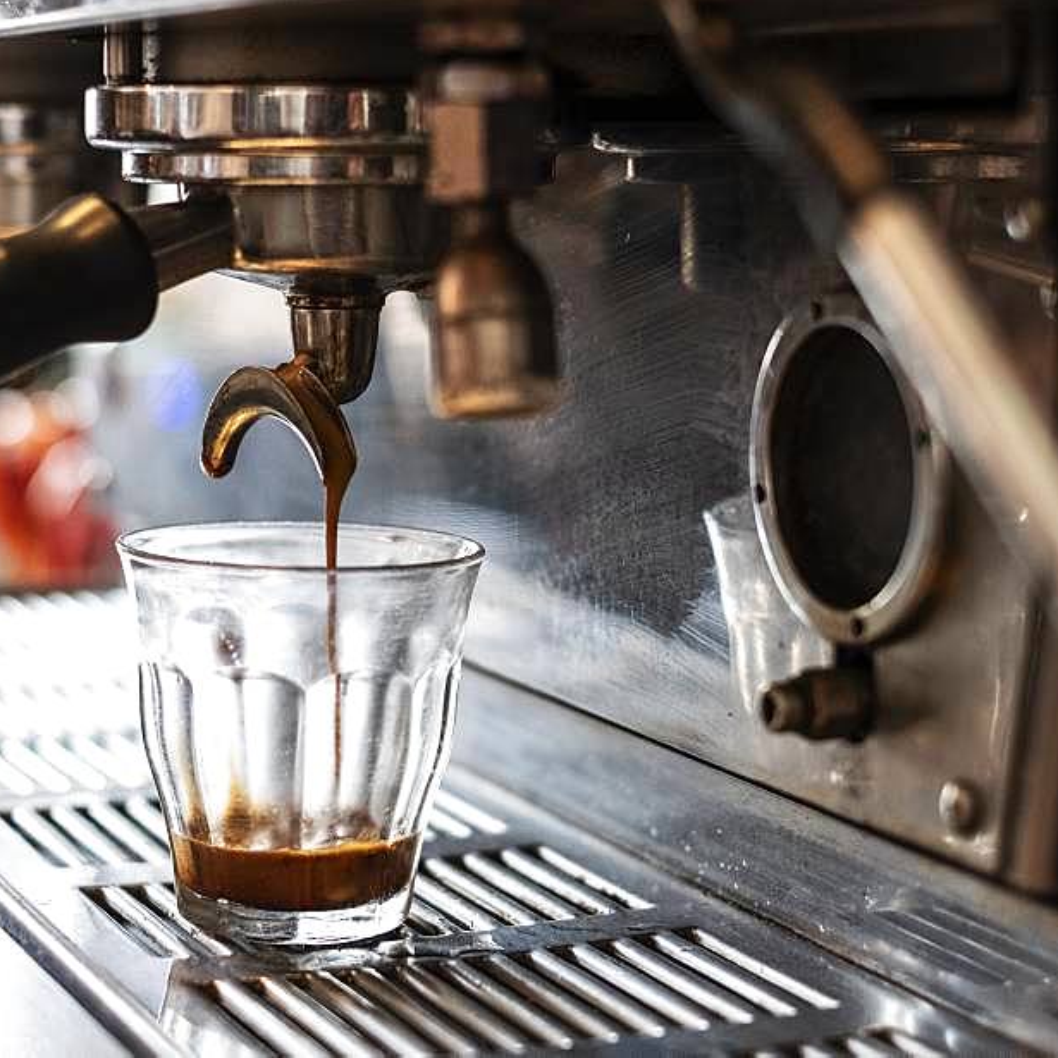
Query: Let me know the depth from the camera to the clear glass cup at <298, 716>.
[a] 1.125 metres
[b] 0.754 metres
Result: b
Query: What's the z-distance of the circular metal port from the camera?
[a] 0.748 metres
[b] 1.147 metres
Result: a
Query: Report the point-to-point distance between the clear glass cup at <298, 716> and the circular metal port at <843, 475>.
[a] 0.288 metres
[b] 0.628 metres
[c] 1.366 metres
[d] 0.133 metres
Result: d
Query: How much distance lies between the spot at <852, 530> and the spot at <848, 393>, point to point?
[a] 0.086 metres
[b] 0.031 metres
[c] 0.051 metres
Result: b
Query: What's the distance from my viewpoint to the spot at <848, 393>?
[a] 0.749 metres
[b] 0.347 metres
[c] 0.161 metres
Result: a
